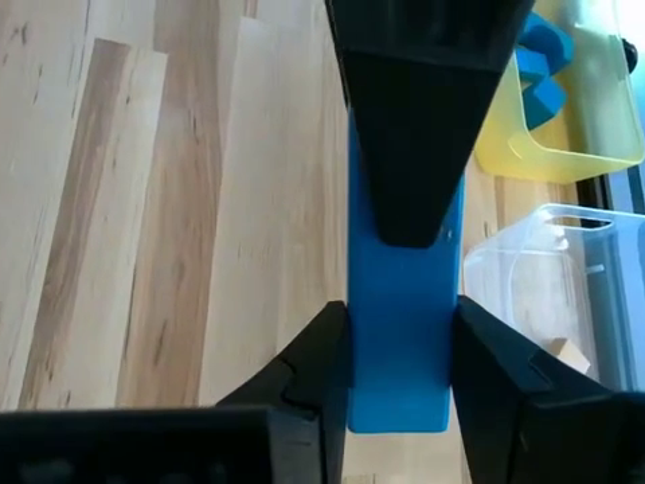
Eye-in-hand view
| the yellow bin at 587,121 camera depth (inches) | 15.9 |
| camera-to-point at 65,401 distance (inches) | 9.4 |
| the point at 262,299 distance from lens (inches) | 11.2 |
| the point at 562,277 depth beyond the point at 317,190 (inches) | 2.1 |
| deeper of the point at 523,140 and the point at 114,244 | point at 523,140 |
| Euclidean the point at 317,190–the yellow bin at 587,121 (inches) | 11.3 |
